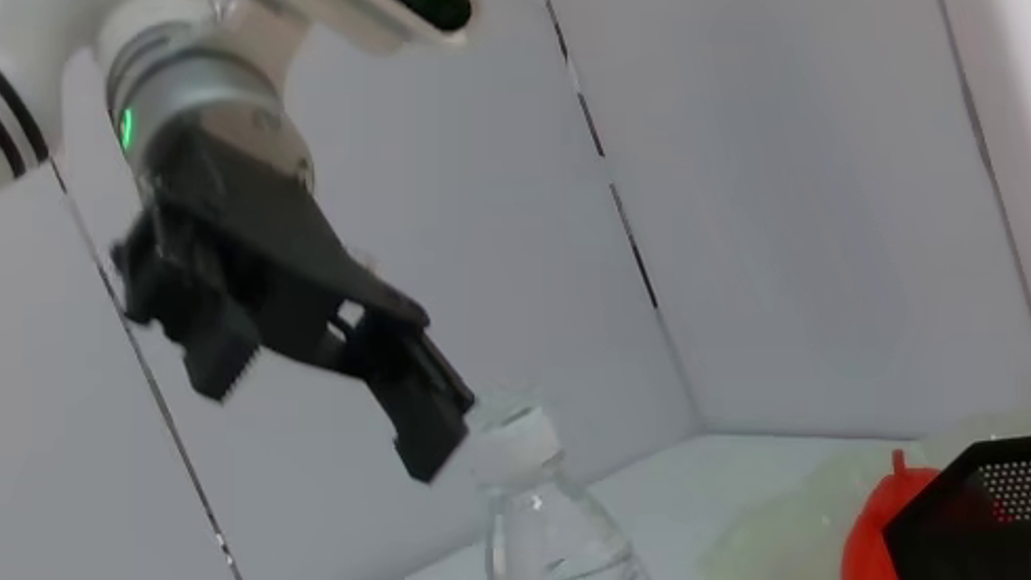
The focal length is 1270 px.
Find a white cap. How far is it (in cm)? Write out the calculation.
Pixel: (511, 446)
Endpoints: (472, 467), (553, 426)
Size in pixels = √((553 − 472)² + (467 − 426)²) = 91 px
Physical size ≈ 3.2 cm
Distance from the camera = focal length × physical size / size in pixels = 1270 × 3.2 / 91 = 44.7 cm
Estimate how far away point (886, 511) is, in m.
0.566
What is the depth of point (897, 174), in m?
0.785
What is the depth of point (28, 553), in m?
0.906
